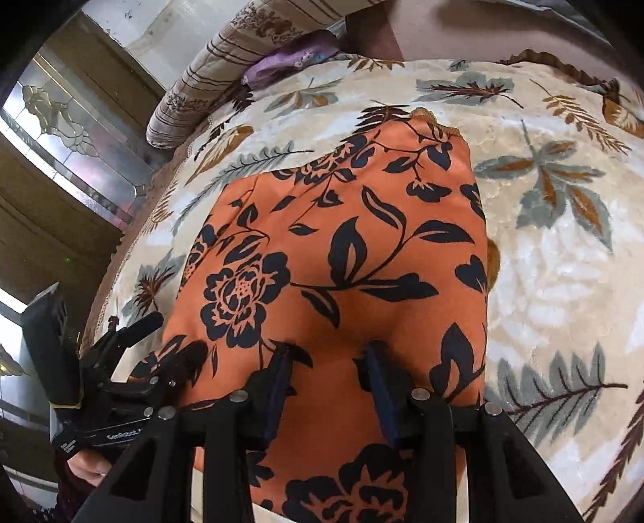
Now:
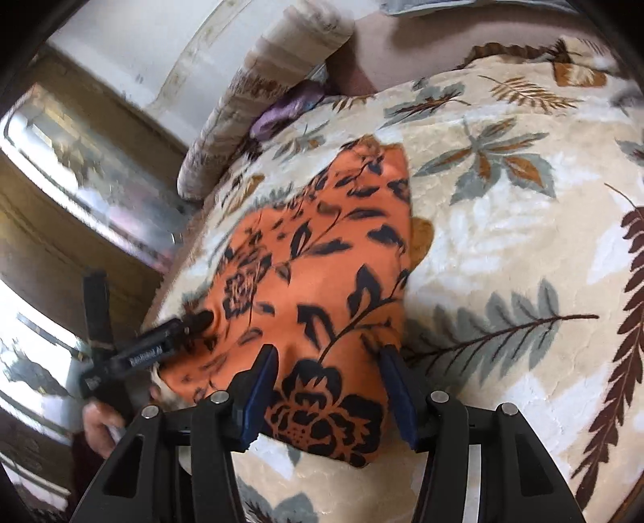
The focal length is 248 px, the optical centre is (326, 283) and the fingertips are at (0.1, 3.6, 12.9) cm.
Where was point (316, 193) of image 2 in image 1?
[353, 171]
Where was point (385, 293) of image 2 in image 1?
[476, 363]
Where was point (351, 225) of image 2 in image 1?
[431, 252]
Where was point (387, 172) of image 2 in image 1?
[456, 169]
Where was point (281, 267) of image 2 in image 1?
[314, 294]
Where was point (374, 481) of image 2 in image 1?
out of view
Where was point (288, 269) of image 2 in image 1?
[331, 304]
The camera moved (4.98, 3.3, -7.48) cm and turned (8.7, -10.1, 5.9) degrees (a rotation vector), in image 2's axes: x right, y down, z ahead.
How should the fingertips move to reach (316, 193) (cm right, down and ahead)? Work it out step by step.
In image 1: (353, 171)
Lens distortion: small
Corrected for the turn = (353, 171) rotated by (-8.7, 10.1, -5.9) degrees = (386, 207)
Disparity in x = 386 - 316 = 70 px
Pixels from centre = 386 - 326 = 60 px
Depth = (focal length · move right - pixels from centre · move ahead) / disparity = (248 · 4.98 - 60 · (-7.48)) / 70 = (1235.04 - (-448.8)) / 70 = 1683.84 / 70 = 24.1 cm
Right of the camera ≈ -1.1 cm
Down from the camera ≈ -9.2 cm
Offset = (right, down, depth) - fingertips = (-1.1, -9.2, 24.1) - (0.1, 3.6, 12.9) = (-1.2, -12.8, 11.2) cm
Would closing now pinch that exact spot? no
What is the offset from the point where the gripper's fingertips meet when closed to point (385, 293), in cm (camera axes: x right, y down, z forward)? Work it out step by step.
In image 1: (476, 363)
Lens distortion: too large to triangulate
Depth ≈ 14.3 cm
Right of the camera = (x - centre x) · depth / focal length = (385 - 326) · 14.3 / 248 = 3.4 cm
Down from the camera = (y - centre y) · depth / focal length = (293 - 283) · 14.3 / 248 = 0.6 cm
Offset = (right, down, depth) - fingertips = (3.4, 0.6, 14.3) - (0.1, 3.6, 12.9) = (3.3, -3.0, 1.4) cm
Would closing now pinch that exact spot? no
